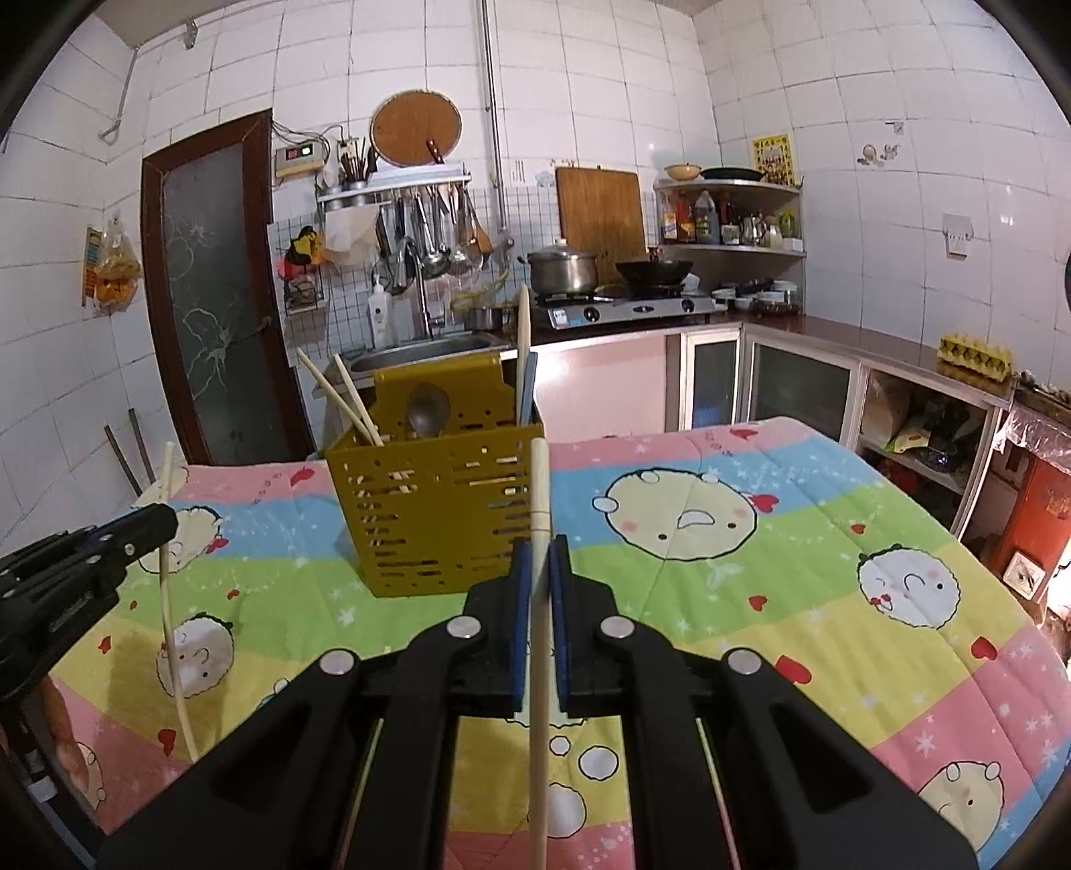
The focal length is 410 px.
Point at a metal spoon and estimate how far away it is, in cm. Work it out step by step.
Position in the image: (429, 403)
Edge pixels: (407, 409), (450, 409)
Span in the image = 450 - 407 = 43 px
True span ≈ 3.5 cm
Depth = focal length · true span / span in the image = 410 · 3.5 / 43 = 33.4 cm
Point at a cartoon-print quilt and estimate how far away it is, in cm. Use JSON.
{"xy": [760, 536], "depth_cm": 30.7}
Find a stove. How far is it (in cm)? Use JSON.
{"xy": [574, 312], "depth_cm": 126.6}
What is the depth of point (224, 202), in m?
1.080
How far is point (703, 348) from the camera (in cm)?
143.3
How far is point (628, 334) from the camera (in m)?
1.270
